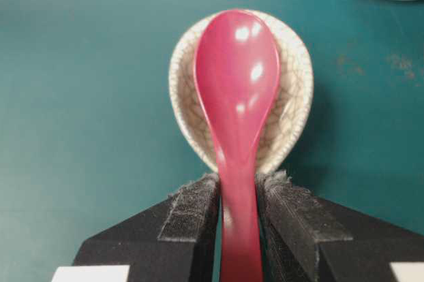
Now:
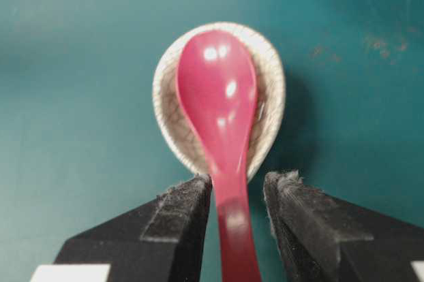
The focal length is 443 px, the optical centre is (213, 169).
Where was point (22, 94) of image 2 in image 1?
[16, 52]
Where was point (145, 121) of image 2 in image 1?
[151, 102]
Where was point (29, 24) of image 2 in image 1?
out of view
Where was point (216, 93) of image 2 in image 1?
[239, 82]
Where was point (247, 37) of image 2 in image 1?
[278, 30]
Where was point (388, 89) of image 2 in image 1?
[411, 111]
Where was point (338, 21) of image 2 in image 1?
[365, 35]
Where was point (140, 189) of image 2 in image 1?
[137, 173]
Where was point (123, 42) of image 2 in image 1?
[136, 17]
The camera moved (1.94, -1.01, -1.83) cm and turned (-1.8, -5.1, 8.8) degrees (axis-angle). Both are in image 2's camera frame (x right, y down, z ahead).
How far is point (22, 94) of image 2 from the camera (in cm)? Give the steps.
Match in image 1: (16, 52)
Lens distortion: small
With the camera's turn undone = (16, 52) rotated by (1.8, 5.1, -8.8) degrees = (44, 69)
Shift in y = 69 - 94 = -25 px
Pixels from centre = 69 - 169 = -100 px
Depth = (focal length * move down - pixels from centre * move ahead) / shift = (443 * (-1.01) - (-100) * (-1.83)) / (-25) = (-447.43 - 183) / (-25) = -630.43 / (-25) = 25.2 cm
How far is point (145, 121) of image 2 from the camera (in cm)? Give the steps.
Match in image 1: (151, 102)
Lens distortion: small
With the camera's turn undone = (151, 102) rotated by (1.8, 5.1, -8.8) degrees = (180, 96)
Shift in x = 180 - 145 = 35 px
Pixels from centre = 180 - 213 = -33 px
Depth = (focal length * move right - pixels from centre * move ahead) / shift = (443 * 1.94 - (-33) * (-1.83)) / 35 = (859.42 - 60.39) / 35 = 799.03 / 35 = 22.8 cm
